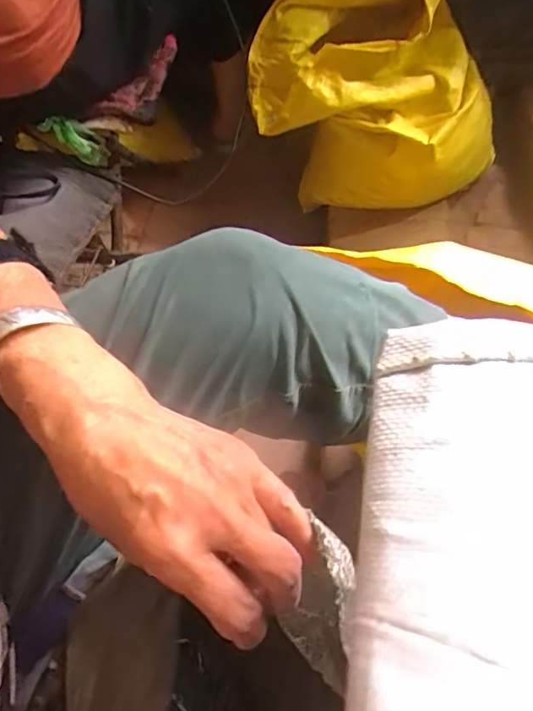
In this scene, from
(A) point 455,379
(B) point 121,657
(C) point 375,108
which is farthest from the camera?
(C) point 375,108

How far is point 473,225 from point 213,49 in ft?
1.80

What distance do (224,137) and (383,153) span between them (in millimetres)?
381

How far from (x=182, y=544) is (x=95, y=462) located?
5.8 centimetres

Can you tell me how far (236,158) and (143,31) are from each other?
1.101 feet

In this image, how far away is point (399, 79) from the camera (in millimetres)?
795

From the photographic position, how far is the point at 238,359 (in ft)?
1.01

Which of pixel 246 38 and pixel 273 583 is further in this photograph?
pixel 246 38

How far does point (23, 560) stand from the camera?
1.152ft

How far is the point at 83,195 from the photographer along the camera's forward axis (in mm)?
732

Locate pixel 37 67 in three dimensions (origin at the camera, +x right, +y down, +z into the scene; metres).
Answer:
(-0.268, -0.338, 0.603)

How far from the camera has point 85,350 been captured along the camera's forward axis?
10.61 inches

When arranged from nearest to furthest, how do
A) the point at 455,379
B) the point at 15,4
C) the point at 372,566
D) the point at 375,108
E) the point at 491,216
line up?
the point at 372,566
the point at 455,379
the point at 15,4
the point at 375,108
the point at 491,216

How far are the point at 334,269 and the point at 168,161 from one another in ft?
2.72

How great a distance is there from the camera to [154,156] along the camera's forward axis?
1.06 metres

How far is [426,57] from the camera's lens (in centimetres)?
75.6

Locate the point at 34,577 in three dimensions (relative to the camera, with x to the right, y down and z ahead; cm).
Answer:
(-16.2, 15.5, 35.5)

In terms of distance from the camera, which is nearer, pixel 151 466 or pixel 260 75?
pixel 151 466

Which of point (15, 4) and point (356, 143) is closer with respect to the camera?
point (15, 4)

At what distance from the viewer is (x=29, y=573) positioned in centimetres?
35.3

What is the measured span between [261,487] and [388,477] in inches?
4.00

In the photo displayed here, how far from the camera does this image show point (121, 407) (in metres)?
0.25

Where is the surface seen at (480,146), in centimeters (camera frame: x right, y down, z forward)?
(36.6, -35.7, 86.0)
